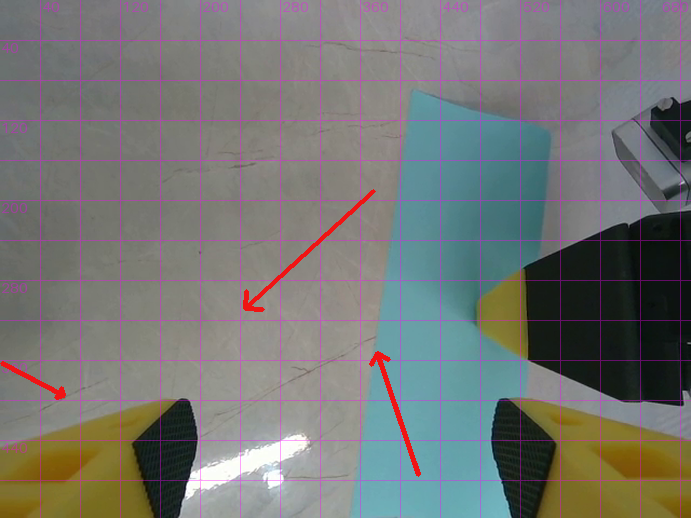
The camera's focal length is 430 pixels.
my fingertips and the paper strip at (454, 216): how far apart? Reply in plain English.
approx 145 millimetres
